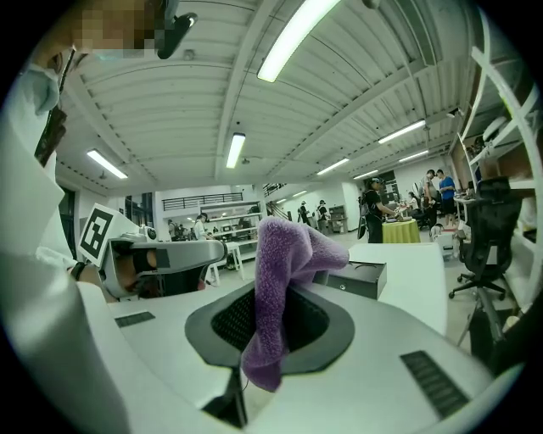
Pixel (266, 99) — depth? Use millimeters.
roughly 1589 millimeters
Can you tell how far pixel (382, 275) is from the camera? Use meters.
roughly 0.355 meters
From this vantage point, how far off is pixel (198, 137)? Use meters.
roughly 2.079 meters
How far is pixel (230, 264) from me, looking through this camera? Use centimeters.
roughly 318.8 centimeters
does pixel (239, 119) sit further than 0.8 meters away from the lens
yes
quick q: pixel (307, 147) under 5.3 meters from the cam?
yes
